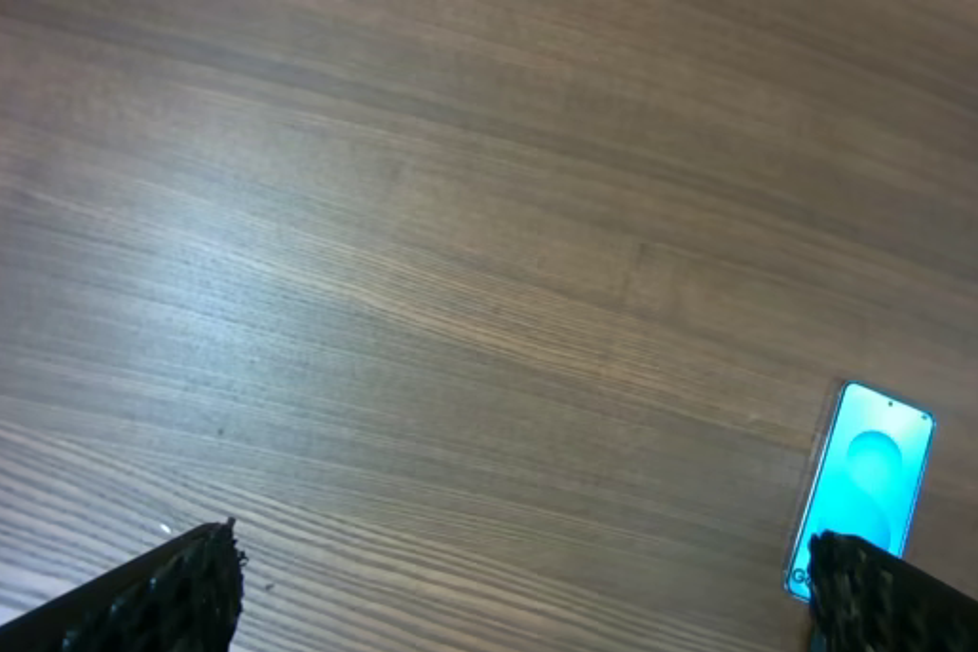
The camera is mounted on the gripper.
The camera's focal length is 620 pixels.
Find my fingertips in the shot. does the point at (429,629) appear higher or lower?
The point at (429,629) is lower in the shot.
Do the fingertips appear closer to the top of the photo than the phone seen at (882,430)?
No.
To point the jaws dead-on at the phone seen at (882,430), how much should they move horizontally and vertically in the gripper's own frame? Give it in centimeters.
It's 23.1 cm right and 16.1 cm down.
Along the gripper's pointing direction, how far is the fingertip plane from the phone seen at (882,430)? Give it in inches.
Approximately 10.8 in.
